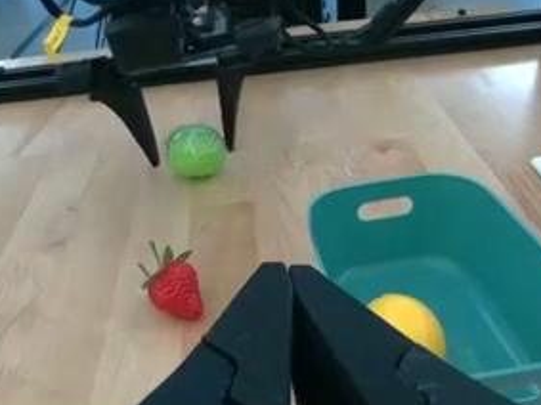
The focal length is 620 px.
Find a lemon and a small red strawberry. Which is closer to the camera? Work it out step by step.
Lemon: pixel (404, 304), depth ≈ 30.1 cm
Small red strawberry: pixel (174, 289), depth ≈ 36.7 cm
Depths: 30.1 < 36.7
Answer: lemon
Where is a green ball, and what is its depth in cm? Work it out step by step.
Pixel: (195, 142)
Edge pixels: (167, 151), (226, 151)
Size in pixels = 226 - 167 = 59 px
True size ≈ 4.9 cm
Distance from the camera = focal length * true size / size in pixels = 620 * 4.9 / 59 = 51.5 cm
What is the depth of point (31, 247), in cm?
46.1
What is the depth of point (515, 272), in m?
0.313
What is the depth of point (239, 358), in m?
0.072
